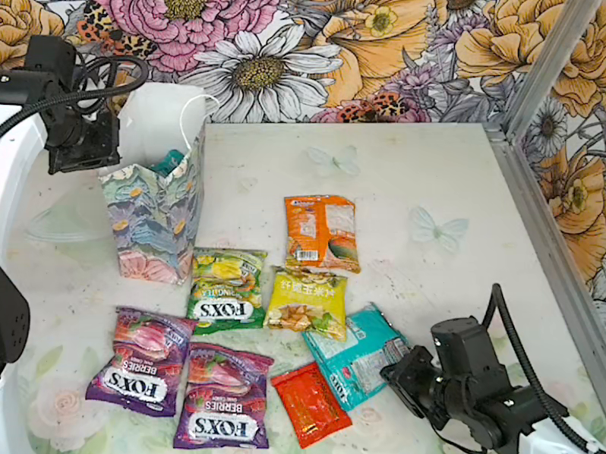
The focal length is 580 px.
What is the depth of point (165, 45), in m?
1.118
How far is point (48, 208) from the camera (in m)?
1.105
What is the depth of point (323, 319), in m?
0.909
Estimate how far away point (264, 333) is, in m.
0.937
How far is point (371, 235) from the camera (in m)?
1.058
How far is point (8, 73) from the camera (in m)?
0.634
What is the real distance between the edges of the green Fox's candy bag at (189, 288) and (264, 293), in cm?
12.6
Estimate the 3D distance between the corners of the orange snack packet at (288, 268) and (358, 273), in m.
0.122
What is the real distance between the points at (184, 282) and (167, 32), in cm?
46.8
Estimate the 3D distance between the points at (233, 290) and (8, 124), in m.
0.502
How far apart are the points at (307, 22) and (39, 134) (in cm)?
63.5
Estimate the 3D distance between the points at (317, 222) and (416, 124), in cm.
40.3
